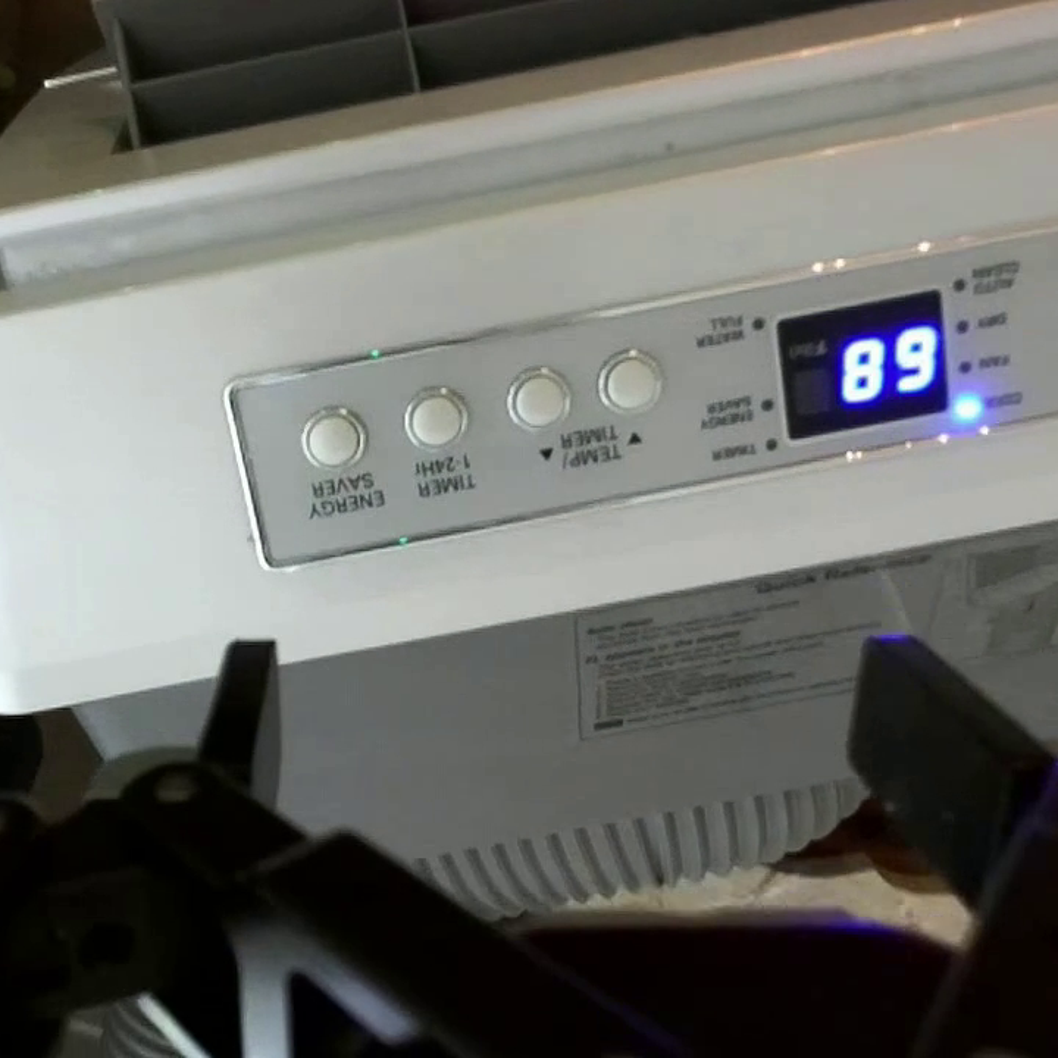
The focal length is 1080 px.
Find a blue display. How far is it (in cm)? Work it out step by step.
Position in the image: (864, 350)
Opposite edges: (783, 380), (943, 350)
Size in pixels = √((943 - 783)² + (380 - 350)²) = 163 px
Actual size ≈ 3.9 cm
Distance from the camera = focal length · actual size / size in pixels = 1080 · 3.9 / 163 = 25.8 cm
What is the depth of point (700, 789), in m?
0.364
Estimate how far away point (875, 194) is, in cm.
25.1
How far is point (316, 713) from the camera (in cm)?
31.7
